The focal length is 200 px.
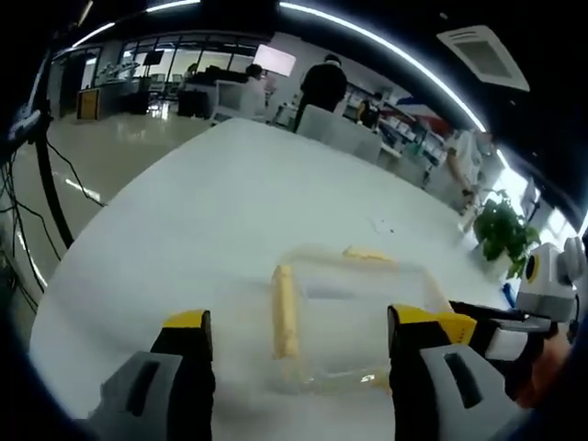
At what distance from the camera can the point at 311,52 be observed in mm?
3327

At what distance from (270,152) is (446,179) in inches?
51.90

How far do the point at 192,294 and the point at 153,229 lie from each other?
9.9cm

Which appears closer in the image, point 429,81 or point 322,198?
point 322,198

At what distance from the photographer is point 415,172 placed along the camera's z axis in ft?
6.309

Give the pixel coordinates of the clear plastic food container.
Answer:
(354, 317)

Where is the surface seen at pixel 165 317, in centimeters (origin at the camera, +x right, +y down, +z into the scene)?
(-11.4, 8.2, 12.1)

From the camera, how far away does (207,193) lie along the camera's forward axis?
271 mm

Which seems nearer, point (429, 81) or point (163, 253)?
point (163, 253)

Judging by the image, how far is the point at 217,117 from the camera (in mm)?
1863

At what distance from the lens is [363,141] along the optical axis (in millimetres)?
898

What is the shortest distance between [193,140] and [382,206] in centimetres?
52.8

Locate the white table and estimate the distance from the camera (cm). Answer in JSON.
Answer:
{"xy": [184, 220], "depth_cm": 21.3}

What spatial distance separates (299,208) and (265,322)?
0.677 feet

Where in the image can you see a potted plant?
[503,234]

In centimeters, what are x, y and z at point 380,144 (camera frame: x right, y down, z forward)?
(42.9, -40.1, 91.7)

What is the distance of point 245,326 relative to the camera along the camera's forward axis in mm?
147

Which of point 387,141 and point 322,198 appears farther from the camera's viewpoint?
point 387,141

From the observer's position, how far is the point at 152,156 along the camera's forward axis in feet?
5.573

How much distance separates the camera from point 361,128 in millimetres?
864
